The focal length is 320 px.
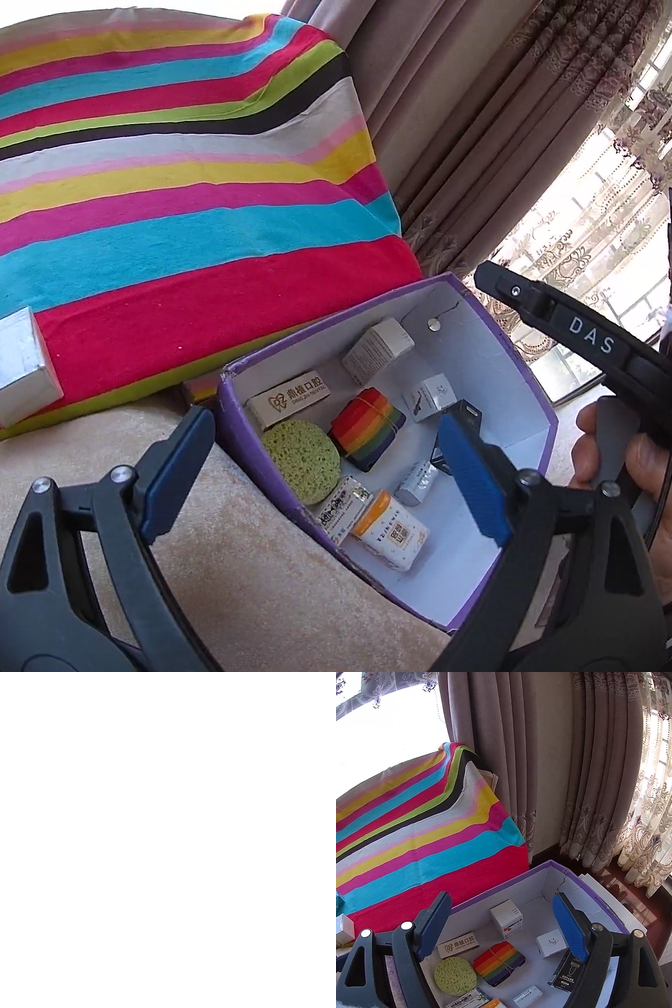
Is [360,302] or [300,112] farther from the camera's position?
[300,112]

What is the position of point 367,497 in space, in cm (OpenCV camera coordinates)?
(2.8, 14.4, 25.5)

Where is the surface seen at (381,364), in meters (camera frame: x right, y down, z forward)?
(0.045, 0.028, 0.315)

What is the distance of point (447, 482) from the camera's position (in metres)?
0.327

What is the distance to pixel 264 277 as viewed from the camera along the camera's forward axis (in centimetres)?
22.9

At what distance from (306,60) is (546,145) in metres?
0.669

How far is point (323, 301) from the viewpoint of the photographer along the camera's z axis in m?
0.243

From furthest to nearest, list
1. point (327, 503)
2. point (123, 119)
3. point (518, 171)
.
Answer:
point (518, 171) > point (123, 119) > point (327, 503)

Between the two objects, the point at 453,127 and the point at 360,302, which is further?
the point at 453,127

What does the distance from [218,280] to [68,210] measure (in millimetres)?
148

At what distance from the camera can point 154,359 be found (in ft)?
0.514

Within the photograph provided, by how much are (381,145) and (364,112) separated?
0.185 m

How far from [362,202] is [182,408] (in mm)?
317

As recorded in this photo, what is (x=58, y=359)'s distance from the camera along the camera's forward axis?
124 millimetres

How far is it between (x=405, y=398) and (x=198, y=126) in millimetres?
436

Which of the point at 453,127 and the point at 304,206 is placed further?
the point at 453,127

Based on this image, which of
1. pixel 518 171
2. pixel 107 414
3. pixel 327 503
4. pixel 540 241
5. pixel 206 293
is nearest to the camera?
pixel 107 414

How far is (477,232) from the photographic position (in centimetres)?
83.8

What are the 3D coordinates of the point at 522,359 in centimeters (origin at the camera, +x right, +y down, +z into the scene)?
(22.4, 3.1, 33.4)

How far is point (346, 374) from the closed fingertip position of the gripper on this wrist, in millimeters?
216

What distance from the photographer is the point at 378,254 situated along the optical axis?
0.320 meters

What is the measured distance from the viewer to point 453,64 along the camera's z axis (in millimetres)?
513

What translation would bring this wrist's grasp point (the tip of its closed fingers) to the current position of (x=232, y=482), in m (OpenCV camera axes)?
(-0.046, 0.042, 0.005)

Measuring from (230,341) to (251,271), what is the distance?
0.064 metres

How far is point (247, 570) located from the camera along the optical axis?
0.091m

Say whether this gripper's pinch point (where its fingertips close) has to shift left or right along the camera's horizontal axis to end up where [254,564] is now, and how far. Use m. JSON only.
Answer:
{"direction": "left", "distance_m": 0.026}

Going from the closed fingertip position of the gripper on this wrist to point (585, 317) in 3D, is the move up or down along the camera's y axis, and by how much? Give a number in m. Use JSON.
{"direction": "up", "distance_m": 0.036}
